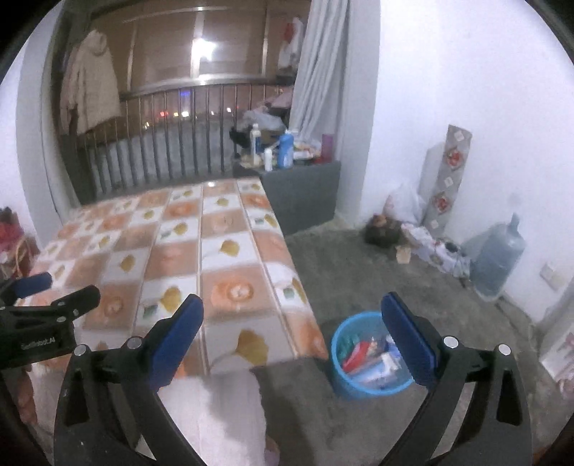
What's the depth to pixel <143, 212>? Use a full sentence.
Pixel <143, 212> is at a depth of 46.9 centimeters.
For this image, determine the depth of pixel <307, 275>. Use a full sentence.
Judging by eye, pixel <307, 275> is 100.2 centimeters from the camera.
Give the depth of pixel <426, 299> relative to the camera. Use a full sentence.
From where the picture was taken, pixel <426, 299> is about 88.2 centimeters away.
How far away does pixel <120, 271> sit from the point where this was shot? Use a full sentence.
Seen from the camera, pixel <120, 271> lies at a depth of 28.6 centimeters.
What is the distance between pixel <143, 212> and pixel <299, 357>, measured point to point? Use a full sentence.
Between pixel <143, 212> and pixel <299, 357>, the distance is 50.6 centimeters.
